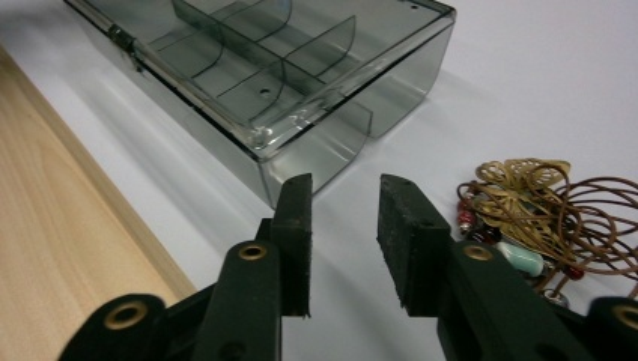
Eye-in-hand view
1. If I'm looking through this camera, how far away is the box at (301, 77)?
approximately 7 inches
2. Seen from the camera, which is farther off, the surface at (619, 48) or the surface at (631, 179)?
the surface at (619, 48)
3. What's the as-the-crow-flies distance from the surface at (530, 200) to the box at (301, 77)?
approximately 5 inches
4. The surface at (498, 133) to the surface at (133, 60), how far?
approximately 7 inches
